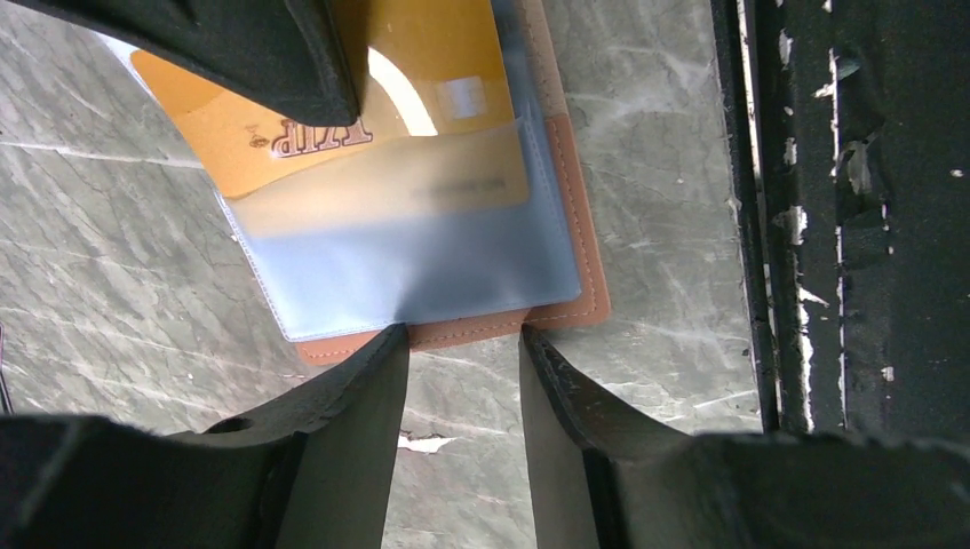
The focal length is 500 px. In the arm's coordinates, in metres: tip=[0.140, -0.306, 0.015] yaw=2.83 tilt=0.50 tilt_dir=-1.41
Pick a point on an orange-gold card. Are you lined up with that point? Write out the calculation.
Orange-gold card: pixel (426, 159)
Where the gripper would land: (466, 330)
Offset right in the image ≈ -0.007 m
Offset up in the image ≈ 0.054 m
Image right, in the arm's axes = (cos(yaw), sin(yaw)) = (cos(2.83), sin(2.83)) = (-0.952, 0.307)
Image up, in the arm's axes = (-sin(yaw), cos(yaw)) = (-0.307, -0.952)
Move = offset right × image right + offset up × image up = -0.007 × (-0.952, 0.307) + 0.054 × (-0.307, -0.952) = (-0.010, -0.054) m
Target = tip + move = (0.140, -0.306) + (-0.010, -0.054) = (0.130, -0.360) m
Distance to move = √((-0.010)² + (-0.054)²) = 0.055 m
Lined up (within 0.02 m)? 0.055 ≥ 0.02, so no
